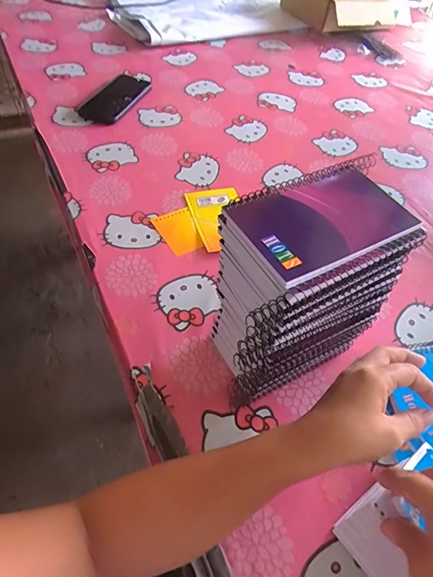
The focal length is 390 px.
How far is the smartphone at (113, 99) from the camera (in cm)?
74.0
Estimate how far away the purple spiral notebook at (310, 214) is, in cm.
29.8
